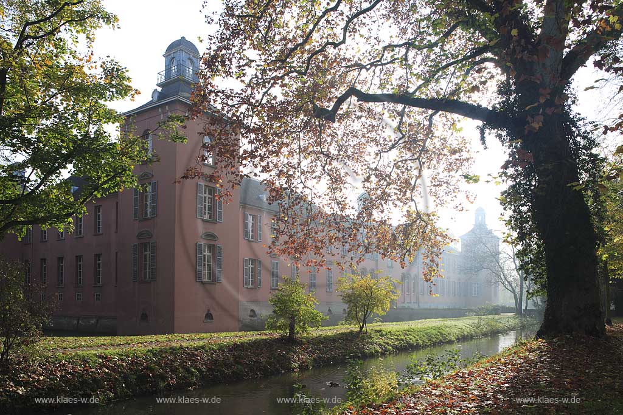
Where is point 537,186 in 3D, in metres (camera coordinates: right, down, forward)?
(4.84, -0.46, 10.20)

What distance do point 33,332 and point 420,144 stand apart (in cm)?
1075

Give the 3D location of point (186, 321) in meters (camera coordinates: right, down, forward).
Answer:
(-5.92, 5.41, 22.55)

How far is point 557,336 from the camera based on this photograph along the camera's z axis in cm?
973

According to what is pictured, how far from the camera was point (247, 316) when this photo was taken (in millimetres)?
27000

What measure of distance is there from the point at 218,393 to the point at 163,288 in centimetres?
1118

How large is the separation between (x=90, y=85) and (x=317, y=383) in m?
10.7

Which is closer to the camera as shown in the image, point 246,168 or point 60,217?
point 246,168

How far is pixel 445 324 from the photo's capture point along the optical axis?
102ft

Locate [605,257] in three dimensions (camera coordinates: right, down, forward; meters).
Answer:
(9.72, 1.67, 15.74)

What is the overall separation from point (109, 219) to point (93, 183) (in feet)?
46.5

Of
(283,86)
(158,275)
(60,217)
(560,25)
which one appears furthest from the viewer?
(158,275)

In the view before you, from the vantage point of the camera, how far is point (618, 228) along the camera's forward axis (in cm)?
1606

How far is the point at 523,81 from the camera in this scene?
401 inches

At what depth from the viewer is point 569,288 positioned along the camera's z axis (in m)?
9.73

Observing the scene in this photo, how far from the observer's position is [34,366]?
35.0 feet

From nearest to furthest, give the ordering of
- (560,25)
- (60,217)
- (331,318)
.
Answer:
(560,25) → (60,217) → (331,318)

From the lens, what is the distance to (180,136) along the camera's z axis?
1500 centimetres

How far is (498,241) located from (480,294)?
71.1 ft

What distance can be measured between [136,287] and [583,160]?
68.0 ft

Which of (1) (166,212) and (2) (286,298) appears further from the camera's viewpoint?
(1) (166,212)

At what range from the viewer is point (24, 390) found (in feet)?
32.8

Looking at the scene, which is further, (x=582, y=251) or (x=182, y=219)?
(x=182, y=219)
